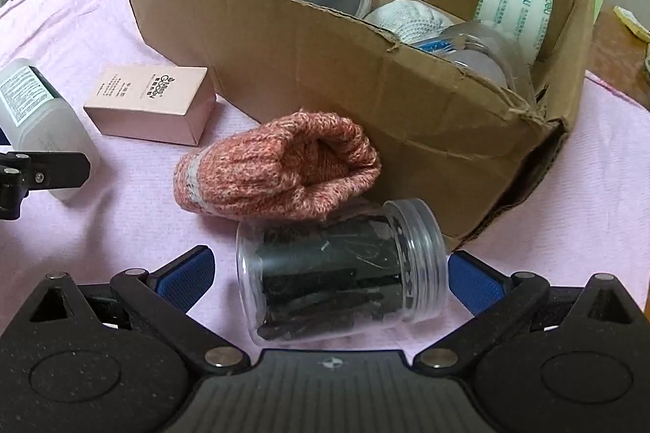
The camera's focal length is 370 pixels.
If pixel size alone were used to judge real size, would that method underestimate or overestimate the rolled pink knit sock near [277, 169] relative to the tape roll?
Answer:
Overestimate.
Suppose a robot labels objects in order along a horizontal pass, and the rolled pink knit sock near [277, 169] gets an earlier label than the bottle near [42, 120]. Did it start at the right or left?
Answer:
Right.
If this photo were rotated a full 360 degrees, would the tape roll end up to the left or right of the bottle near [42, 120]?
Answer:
Right.
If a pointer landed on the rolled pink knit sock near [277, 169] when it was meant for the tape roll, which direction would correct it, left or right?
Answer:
Right.
